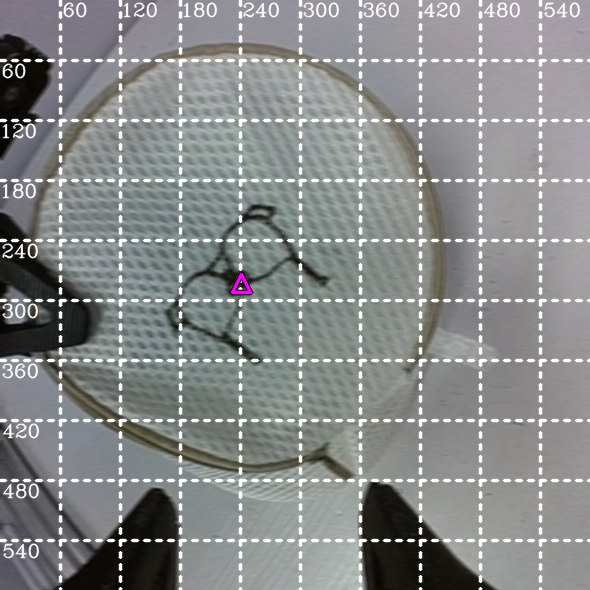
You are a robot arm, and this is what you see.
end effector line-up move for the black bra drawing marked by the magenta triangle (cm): 1.0 left; 2.2 up
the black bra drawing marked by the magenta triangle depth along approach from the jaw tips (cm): 8.2
